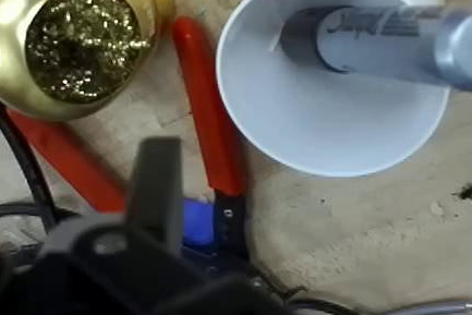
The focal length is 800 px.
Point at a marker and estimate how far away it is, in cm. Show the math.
Location: (409, 43)
Edges: (394, 80), (405, 5)
Span in the image = √((405 - 394)² + (80 - 5)²) = 76 px
True span ≈ 2.0 cm
Depth = focal length · true span / span in the image = 800 · 2.0 / 76 = 21.1 cm
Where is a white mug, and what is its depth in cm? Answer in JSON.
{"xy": [335, 128], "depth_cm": 26.4}
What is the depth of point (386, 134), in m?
0.26
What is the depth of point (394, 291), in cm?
40.0
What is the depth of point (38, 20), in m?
0.28
